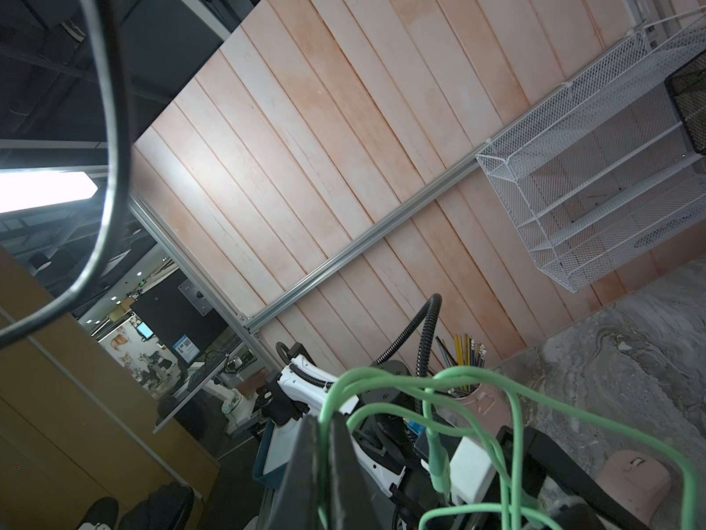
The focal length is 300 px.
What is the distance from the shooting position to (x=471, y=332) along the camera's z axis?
2.612 ft

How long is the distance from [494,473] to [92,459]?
2458mm

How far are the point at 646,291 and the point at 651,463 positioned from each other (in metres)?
0.362

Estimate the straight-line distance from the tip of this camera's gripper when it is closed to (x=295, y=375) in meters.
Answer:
0.452

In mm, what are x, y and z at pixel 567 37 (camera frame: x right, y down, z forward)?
(398, -397, 591)

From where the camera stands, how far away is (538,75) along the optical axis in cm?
61.0

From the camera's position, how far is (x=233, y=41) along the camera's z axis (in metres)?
0.587

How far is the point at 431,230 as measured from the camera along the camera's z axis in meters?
0.712

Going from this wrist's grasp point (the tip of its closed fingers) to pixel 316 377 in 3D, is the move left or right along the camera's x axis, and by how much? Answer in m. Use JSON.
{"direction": "left", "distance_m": 0.056}

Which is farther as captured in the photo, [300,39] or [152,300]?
[152,300]

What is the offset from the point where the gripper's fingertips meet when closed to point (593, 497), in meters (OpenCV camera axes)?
(0.178, 0.105, 0.135)

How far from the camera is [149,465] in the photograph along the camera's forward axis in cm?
197.3

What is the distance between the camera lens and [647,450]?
491 millimetres

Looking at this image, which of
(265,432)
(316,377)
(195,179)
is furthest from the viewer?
(265,432)

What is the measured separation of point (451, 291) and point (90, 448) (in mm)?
2329

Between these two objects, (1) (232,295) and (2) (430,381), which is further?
(1) (232,295)

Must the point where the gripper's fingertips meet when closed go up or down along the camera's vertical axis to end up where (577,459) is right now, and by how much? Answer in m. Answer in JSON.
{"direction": "down", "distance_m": 0.248}

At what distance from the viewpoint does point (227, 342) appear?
88.2cm

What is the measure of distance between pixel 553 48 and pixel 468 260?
41.0 cm

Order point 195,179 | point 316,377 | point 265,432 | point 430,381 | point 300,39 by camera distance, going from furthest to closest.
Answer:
1. point 265,432
2. point 195,179
3. point 300,39
4. point 316,377
5. point 430,381

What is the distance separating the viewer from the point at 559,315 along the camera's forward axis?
76.9 cm

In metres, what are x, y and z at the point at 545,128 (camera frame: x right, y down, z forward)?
(0.345, -0.231, 0.571)

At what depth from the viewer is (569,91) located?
571 millimetres

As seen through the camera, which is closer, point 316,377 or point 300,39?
point 316,377

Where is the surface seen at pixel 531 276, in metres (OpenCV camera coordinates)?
(0.415, 0.024, 0.742)

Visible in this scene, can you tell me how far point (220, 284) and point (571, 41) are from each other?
2.929 ft

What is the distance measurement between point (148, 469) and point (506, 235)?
8.467ft
